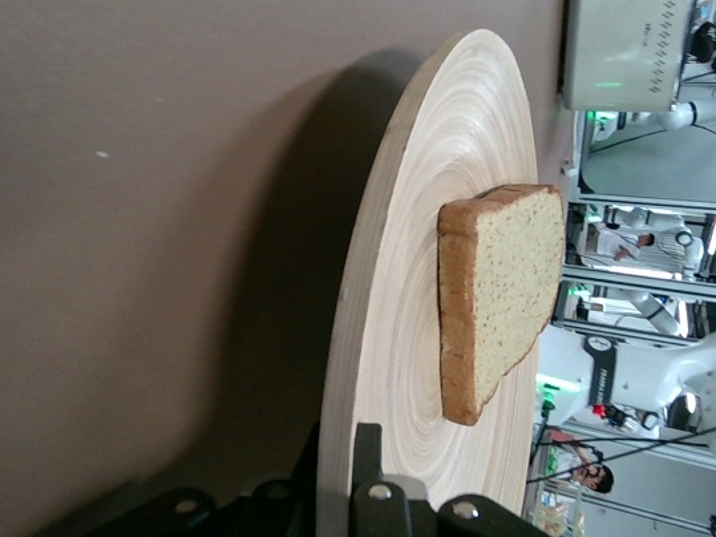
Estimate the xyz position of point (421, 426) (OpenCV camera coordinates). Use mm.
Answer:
(29, 72, 235)

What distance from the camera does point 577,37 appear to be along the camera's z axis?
2.447ft

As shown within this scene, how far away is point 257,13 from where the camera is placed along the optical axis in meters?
0.137

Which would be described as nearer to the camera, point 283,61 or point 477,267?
point 283,61

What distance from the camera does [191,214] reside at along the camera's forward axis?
126 mm

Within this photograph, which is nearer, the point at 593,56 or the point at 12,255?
the point at 12,255

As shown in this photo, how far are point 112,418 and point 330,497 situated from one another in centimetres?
5.1

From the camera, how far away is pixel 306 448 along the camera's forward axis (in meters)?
0.142

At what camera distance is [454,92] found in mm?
201

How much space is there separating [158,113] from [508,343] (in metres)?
0.221

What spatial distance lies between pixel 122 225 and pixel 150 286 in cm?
1.6

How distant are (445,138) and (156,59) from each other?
129mm

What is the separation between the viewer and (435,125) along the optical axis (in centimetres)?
19.4

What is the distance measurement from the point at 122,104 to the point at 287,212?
63 millimetres

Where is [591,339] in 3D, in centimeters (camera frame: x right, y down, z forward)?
(41.2, 12.5, 89.3)

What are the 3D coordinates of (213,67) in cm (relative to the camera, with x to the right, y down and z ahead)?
(-3.5, -4.9, 12.5)

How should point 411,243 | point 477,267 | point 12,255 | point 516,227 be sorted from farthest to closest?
point 516,227
point 477,267
point 411,243
point 12,255

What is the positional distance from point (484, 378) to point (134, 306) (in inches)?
7.44

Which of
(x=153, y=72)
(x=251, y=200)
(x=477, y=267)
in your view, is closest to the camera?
(x=153, y=72)

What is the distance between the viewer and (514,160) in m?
0.297

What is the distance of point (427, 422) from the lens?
0.242 meters

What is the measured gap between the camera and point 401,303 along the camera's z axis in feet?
0.654

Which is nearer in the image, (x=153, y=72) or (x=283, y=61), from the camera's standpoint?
(x=153, y=72)
